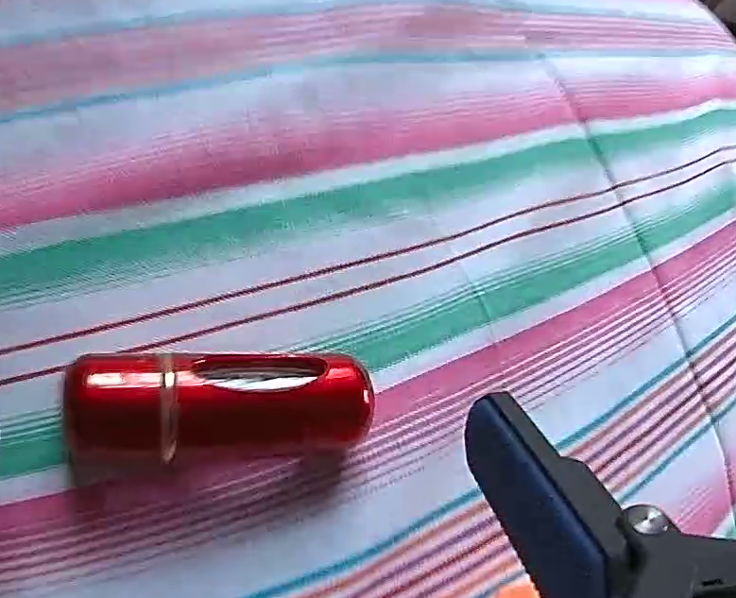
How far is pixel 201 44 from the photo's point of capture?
17.8 cm

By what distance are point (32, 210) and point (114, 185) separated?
0.97 inches

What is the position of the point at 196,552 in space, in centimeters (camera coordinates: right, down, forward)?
(-3.8, 6.3, 12.8)

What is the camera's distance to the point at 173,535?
0.418 ft

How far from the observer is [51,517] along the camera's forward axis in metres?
0.117

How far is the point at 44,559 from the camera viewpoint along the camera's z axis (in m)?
0.113

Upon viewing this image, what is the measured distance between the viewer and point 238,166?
16.7cm

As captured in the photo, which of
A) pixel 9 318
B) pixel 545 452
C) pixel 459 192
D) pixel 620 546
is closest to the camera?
pixel 620 546

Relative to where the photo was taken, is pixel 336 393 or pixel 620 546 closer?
pixel 620 546

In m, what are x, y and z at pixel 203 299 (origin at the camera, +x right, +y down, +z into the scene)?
(-0.043, 0.000, 0.150)

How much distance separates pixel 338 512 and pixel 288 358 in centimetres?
4.5

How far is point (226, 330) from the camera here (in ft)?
0.491

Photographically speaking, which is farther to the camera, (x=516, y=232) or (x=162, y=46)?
(x=516, y=232)

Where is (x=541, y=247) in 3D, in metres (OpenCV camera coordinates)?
(0.063, -0.017, 0.204)

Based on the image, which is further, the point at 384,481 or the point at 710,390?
the point at 710,390

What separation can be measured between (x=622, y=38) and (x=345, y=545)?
0.986 ft

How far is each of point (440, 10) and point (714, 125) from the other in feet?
0.653

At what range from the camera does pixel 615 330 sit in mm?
206

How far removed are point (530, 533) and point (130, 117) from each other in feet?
0.500

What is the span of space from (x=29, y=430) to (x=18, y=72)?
111mm

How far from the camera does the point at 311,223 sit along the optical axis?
0.559ft

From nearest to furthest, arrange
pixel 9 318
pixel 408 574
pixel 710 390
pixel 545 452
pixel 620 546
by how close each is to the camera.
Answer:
1. pixel 620 546
2. pixel 545 452
3. pixel 9 318
4. pixel 408 574
5. pixel 710 390

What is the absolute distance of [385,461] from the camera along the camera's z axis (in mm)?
155
